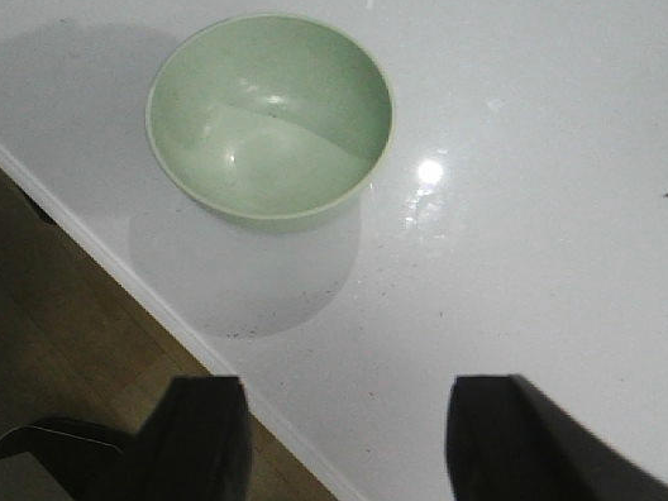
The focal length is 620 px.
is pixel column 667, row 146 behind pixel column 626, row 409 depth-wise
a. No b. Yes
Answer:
b
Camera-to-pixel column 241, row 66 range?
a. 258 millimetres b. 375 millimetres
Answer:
b
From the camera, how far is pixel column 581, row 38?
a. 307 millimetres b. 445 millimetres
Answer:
b
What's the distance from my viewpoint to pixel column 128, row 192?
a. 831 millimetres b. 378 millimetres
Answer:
b
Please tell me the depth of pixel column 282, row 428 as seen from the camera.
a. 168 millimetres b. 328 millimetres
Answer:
b
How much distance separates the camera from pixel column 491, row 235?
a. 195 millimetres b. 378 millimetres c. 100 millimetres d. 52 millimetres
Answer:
b
